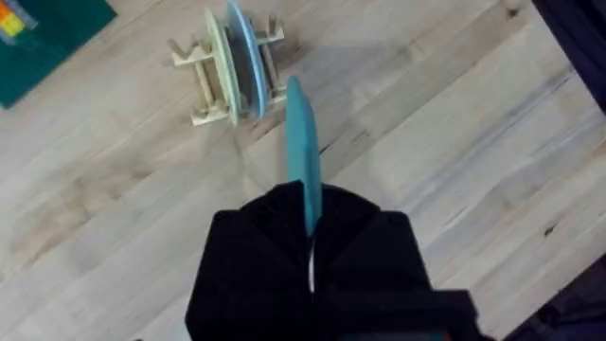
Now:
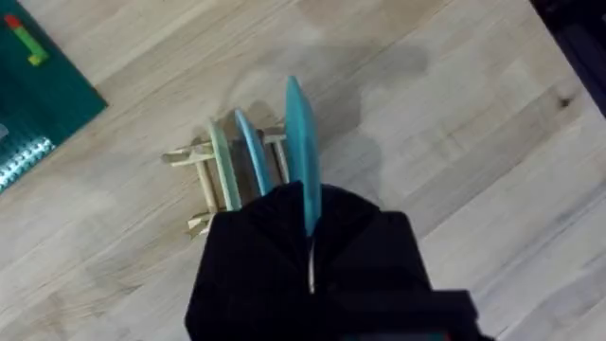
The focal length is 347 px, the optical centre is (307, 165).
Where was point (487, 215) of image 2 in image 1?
[447, 111]
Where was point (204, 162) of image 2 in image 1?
[203, 63]
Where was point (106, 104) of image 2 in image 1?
[115, 14]
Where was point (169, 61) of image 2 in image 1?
out of view
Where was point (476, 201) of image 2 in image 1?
[438, 98]
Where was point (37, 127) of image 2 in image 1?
[57, 34]
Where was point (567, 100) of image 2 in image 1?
[515, 11]
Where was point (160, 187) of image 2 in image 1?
[165, 86]
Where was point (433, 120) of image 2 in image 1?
[399, 28]
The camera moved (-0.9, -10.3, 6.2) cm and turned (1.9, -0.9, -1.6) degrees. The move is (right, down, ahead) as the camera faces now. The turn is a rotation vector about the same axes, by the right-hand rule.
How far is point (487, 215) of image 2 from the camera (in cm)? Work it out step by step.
In image 1: (447, 111)
Lens distortion: small
Corrected for the turn = (447, 111) rotated by (-1.9, 0.9, 1.6) degrees = (454, 126)
Parallax in y = 126 − 215 = -89 px
Pixels from centre = 126 − 165 = -39 px
Depth = (focal length × move down − pixels from centre × move ahead) ÷ parallax = (347 × (-10.3) − (-39) × 6.2) ÷ (-89) = (-3574.1 − (-241.8)) ÷ (-89) = -3332.3 ÷ (-89) = 37.4 cm
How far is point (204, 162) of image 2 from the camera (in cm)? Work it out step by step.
In image 1: (203, 63)
Lens distortion: small
Corrected for the turn = (203, 63) rotated by (-1.9, 0.9, 1.6) degrees = (213, 73)
Parallax in y = 73 − 162 = -89 px
Pixels from centre = 73 − 165 = -92 px
Depth = (focal length × move down − pixels from centre × move ahead) ÷ parallax = (347 × (-10.3) − (-92) × 6.2) ÷ (-89) = (-3574.1 − (-570.4)) ÷ (-89) = -3003.7 ÷ (-89) = 33.7 cm
